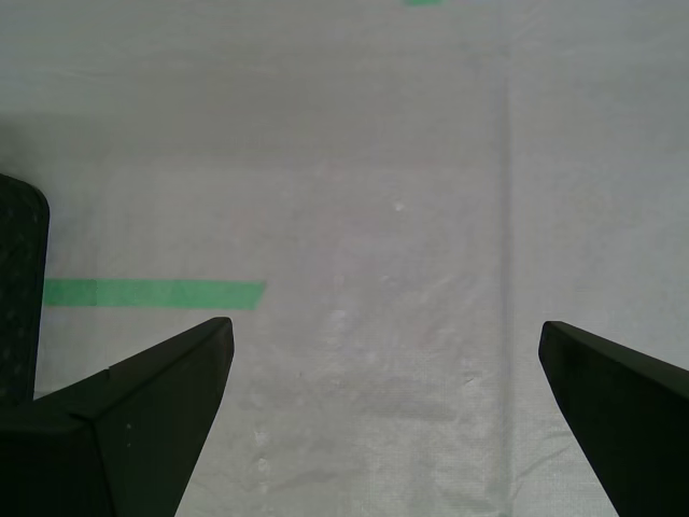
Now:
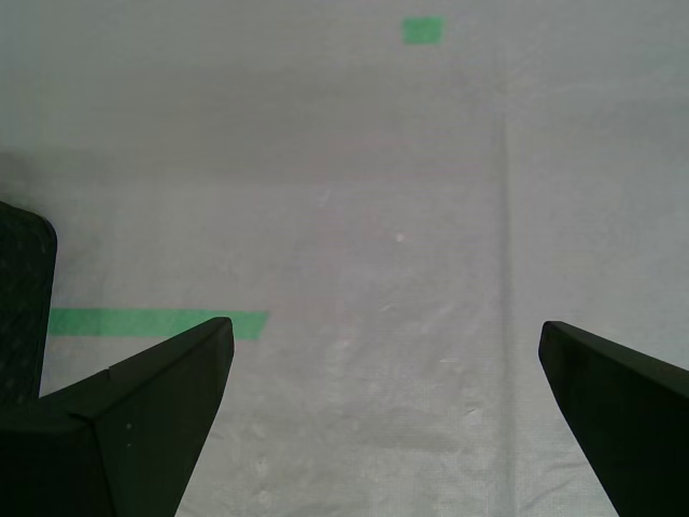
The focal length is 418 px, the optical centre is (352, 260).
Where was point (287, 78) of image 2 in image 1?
[284, 41]
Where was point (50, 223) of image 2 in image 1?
[41, 192]
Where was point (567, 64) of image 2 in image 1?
[574, 27]
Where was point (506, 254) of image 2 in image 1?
[507, 224]
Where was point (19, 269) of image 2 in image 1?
[11, 238]
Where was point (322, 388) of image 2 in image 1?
[320, 358]
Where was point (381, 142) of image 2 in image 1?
[380, 109]
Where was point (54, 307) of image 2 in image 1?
[48, 277]
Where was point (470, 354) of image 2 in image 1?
[469, 325]
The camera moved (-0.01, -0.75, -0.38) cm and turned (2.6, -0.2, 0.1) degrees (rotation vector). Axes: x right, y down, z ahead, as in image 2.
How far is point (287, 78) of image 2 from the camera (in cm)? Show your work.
Same point in image 1: (284, 41)
Lens distortion: small
Without the rotation = (284, 41) rotated by (-2.6, 0.2, -0.1) degrees = (287, 65)
Parallax in y = 65 - 78 = -13 px
Pixels from centre = 65 - 260 = -195 px
Depth = (focal length * move down - pixels from centre * move ahead) / parallax = (418 * (-0.75) - (-195) * (-0.38)) / (-13) = (-313.5 - 74.1) / (-13) = -387.6 / (-13) = 29.8 cm
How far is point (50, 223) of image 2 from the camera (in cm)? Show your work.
Same point in image 1: (41, 192)
Lens distortion: small
Without the rotation = (41, 192) rotated by (-2.6, 0.2, -0.1) degrees = (45, 212)
Parallax in y = 212 - 223 = -11 px
Pixels from centre = 212 - 260 = -48 px
Depth = (focal length * move down - pixels from centre * move ahead) / parallax = (418 * (-0.75) - (-48) * (-0.38)) / (-11) = (-313.5 - 18.24) / (-11) = -331.74 / (-11) = 30.2 cm
